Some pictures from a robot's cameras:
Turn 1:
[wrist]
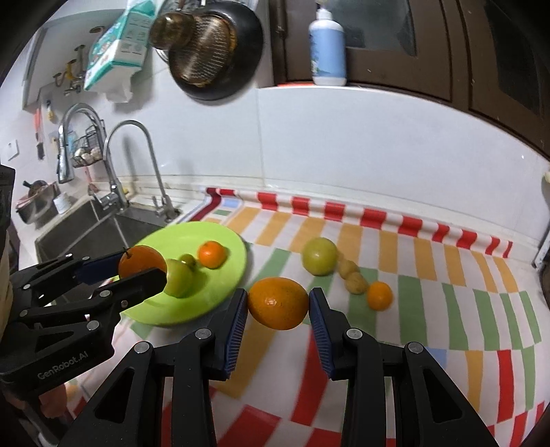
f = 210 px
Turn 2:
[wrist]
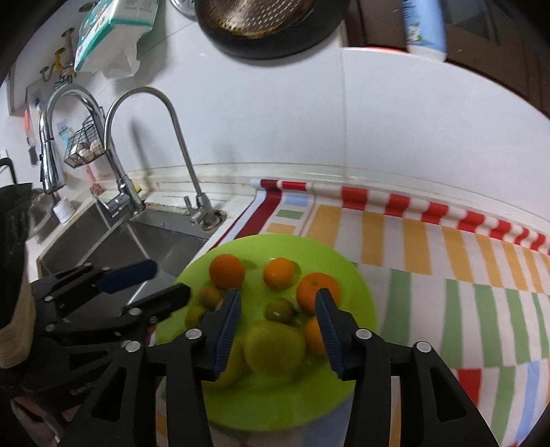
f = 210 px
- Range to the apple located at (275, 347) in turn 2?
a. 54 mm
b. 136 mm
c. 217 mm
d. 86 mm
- b
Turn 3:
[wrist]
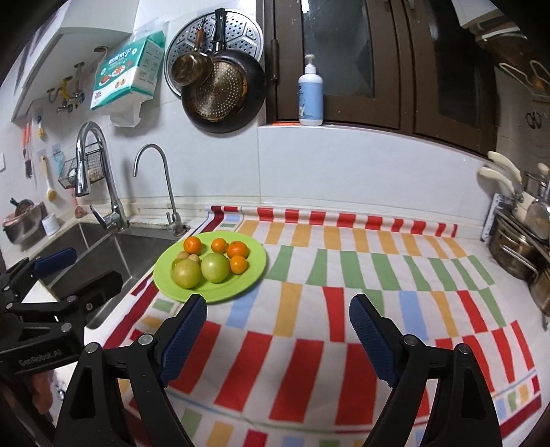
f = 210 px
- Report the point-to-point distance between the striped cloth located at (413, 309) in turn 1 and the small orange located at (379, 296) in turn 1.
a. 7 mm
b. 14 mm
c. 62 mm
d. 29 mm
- c
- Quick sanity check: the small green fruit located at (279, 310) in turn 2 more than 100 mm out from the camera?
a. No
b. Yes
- b
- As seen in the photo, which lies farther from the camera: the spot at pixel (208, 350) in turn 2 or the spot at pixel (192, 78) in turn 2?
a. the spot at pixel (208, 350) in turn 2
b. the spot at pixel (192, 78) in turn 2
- b
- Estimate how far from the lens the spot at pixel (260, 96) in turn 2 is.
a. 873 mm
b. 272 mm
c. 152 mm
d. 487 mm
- b
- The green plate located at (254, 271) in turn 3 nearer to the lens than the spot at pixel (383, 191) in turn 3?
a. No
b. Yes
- b
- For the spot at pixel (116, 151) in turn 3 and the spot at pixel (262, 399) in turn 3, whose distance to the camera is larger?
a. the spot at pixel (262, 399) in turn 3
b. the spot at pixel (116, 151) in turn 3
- b
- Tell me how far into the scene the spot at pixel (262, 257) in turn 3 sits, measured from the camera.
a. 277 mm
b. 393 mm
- b
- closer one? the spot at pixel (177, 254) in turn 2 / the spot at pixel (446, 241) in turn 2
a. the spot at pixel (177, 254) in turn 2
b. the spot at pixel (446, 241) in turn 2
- b
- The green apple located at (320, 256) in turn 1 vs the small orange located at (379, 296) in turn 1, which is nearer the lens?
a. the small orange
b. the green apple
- a
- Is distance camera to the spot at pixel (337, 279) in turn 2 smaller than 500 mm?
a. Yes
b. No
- a
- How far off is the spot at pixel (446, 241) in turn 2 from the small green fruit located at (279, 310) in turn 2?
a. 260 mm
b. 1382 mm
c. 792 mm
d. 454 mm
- a
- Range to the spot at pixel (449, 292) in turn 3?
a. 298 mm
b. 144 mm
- a
